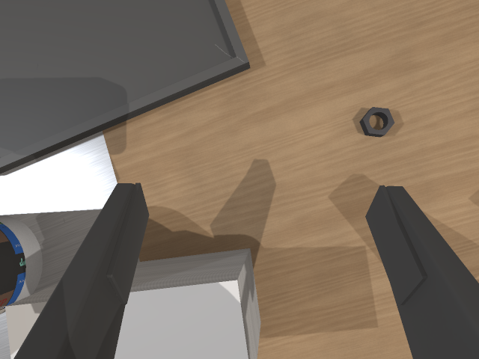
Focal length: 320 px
- What's the left-right separation from the fingertips to the nut at (385, 117)?
- right by 8.2 centimeters
- What's the left-right separation from the fingertips to the block at (175, 310)?
- left by 3.5 centimeters
- What's the left-right separation from the fingertips to the tray at (102, 65)?
- left by 9.9 centimeters
- What's the left-right separation from the fingertips to the surface at (460, 257)?
- right by 12.6 centimeters
- What's the left-right separation from the fingertips to the surface at (110, 2)?
- left by 9.4 centimeters
- What's the left-right separation from the fingertips to the surface at (114, 93)?
- left by 9.1 centimeters
- How far must I push the gripper forward so the fingertips line up with the tray at (102, 65)?
- 13.2 centimeters
